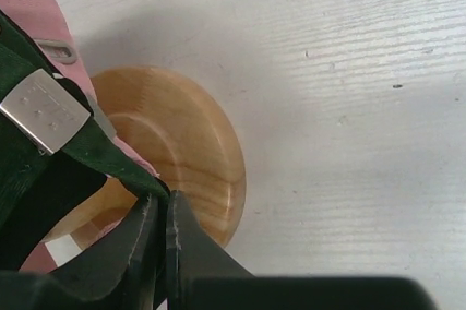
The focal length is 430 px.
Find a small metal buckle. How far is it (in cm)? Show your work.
Position in the image: (37, 104)
Opposite edges: (17, 85), (72, 137)
Size in pixels = √((72 - 17)² + (137 - 85)²) = 76 px
True size ≈ 2.4 cm
Depth = focal length × true size / size in pixels = 430 × 2.4 / 76 = 13.6 cm
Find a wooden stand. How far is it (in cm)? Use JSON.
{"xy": [162, 114], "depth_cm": 27.5}
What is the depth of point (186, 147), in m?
0.270
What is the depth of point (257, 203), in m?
0.273
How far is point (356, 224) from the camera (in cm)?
24.5
